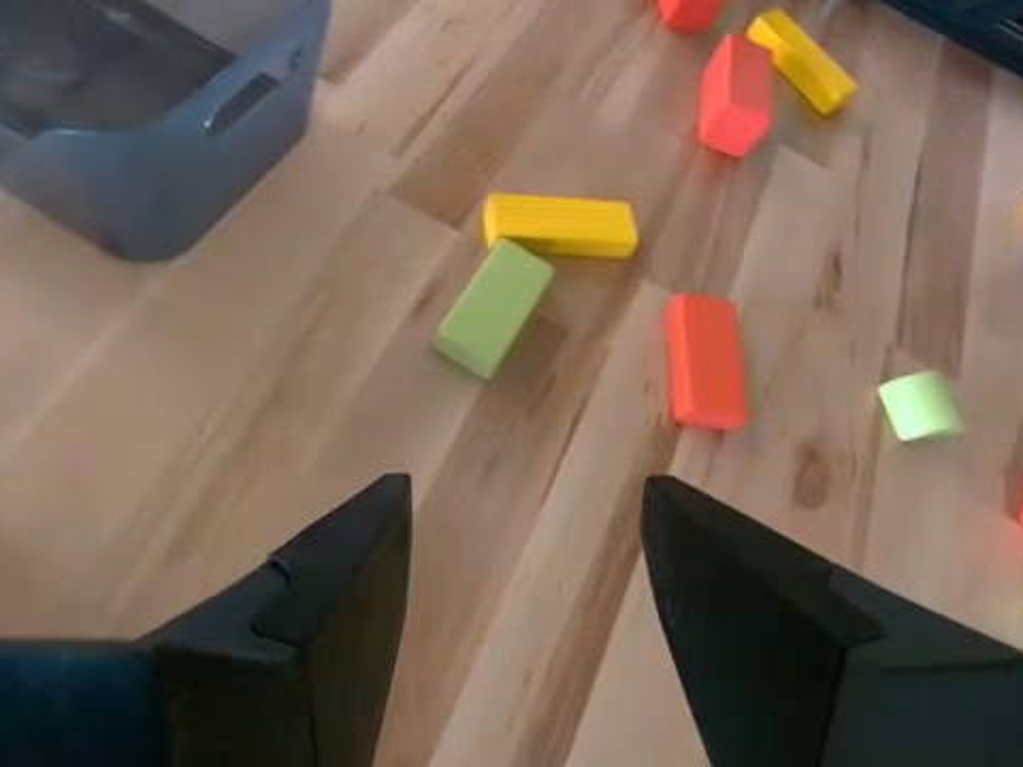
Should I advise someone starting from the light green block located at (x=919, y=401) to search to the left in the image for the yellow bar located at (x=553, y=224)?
yes
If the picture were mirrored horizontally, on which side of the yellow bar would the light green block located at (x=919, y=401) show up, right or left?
left
